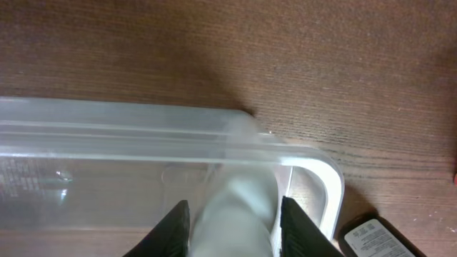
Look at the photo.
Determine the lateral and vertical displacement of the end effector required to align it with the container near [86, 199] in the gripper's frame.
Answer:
Left by 11.7 cm and down by 6.3 cm
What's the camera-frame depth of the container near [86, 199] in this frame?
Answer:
19.1 cm
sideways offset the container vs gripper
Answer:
Left by 11.7 cm
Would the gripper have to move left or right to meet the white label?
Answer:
Right
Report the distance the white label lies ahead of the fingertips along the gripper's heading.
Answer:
7.2 cm
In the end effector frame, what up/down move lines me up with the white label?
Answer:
Down by 10.5 cm
